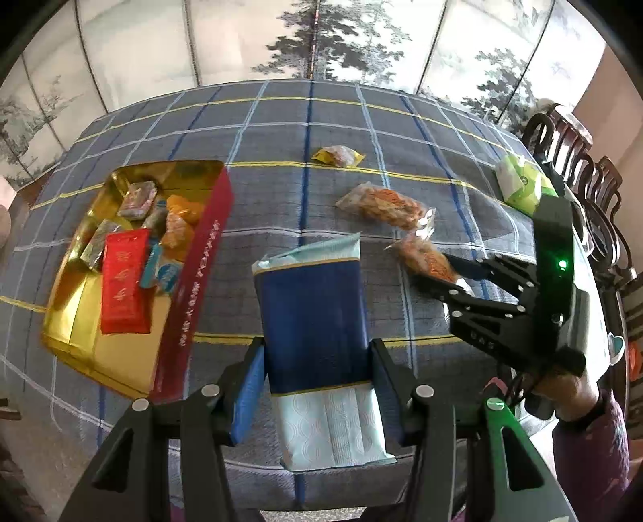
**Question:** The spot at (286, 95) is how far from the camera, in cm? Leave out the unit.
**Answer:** 38.8

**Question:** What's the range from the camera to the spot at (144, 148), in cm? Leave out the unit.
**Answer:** 30.4

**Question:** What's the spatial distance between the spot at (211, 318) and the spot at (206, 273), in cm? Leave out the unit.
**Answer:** 4.3

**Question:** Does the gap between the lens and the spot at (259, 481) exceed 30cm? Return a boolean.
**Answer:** False

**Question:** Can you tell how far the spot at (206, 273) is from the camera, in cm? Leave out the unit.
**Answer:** 21.5

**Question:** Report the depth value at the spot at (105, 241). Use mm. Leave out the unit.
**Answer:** 196

